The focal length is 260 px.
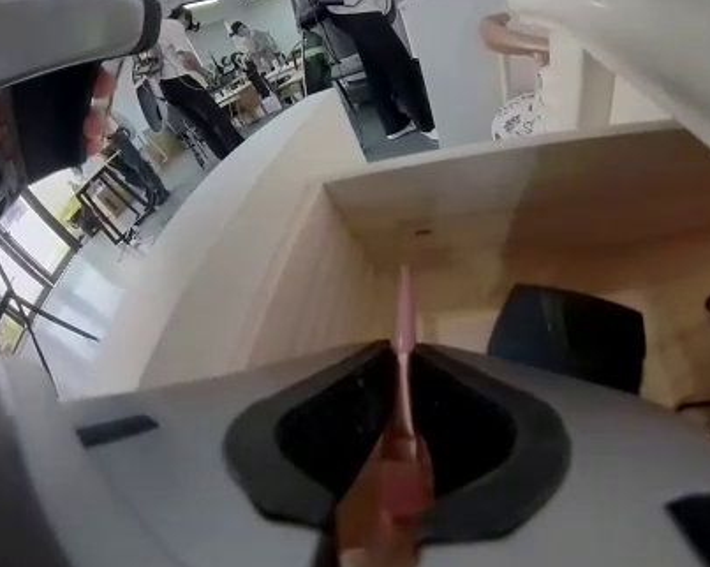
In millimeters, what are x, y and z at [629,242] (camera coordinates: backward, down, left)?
(-99, -14, -150)

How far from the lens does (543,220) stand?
0.106m

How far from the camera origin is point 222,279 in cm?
8.6

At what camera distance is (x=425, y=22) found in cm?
46.3

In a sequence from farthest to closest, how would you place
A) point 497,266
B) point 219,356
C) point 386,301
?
point 386,301 > point 497,266 > point 219,356

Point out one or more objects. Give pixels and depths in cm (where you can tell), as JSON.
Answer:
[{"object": "black pouch", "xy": [564, 335], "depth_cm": 9.4}, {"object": "thin pink stick", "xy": [402, 317]}, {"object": "drawer", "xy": [474, 191], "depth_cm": 10.7}]

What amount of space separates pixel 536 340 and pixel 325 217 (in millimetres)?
114

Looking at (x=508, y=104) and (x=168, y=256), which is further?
(x=508, y=104)

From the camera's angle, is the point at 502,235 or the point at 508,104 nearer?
the point at 502,235

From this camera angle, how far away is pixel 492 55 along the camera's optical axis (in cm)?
47.3

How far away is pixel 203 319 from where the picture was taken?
7.9cm

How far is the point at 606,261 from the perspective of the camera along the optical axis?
10.4 cm

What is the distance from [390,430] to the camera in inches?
4.51

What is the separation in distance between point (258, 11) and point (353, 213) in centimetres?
450.9

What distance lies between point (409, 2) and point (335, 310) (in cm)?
79.3

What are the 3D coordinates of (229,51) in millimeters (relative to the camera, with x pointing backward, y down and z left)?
(-2685, -2979, 1891)

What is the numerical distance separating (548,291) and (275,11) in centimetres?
444.1

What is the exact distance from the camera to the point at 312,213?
4.83 inches
